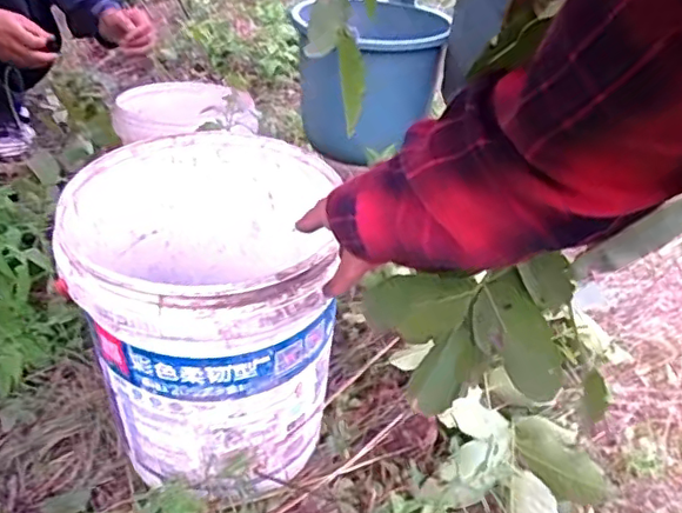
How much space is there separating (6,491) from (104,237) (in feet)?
1.077

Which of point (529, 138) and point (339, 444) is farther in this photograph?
point (339, 444)

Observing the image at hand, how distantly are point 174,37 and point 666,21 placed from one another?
2101 millimetres

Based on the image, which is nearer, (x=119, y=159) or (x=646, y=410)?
(x=119, y=159)

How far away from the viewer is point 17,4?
4.814 feet

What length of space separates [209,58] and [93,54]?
1.135ft

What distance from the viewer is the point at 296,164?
0.808 m

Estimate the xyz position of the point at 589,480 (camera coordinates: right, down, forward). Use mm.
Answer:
(286, 258, 758)

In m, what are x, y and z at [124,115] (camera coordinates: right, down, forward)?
(-0.394, -0.255, 1.212)

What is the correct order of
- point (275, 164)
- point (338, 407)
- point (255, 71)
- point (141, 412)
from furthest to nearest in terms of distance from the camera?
point (255, 71) → point (338, 407) → point (275, 164) → point (141, 412)

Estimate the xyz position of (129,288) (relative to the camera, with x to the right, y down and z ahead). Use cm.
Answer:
(-18.9, 2.9, 59.6)

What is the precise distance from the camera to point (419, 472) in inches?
32.39

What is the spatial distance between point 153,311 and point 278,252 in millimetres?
319

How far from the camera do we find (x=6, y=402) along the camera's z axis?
0.842 meters

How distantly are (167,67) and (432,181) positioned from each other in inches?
73.83

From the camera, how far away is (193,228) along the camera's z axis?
34.79 inches

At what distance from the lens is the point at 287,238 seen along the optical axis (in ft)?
2.915

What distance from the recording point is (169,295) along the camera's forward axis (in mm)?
597

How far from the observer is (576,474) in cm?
77.2

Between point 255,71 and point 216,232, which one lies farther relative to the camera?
point 255,71

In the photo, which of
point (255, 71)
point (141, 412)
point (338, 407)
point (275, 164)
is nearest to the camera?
point (141, 412)

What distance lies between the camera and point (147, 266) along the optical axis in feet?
2.824

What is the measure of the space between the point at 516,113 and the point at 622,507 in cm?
70.7
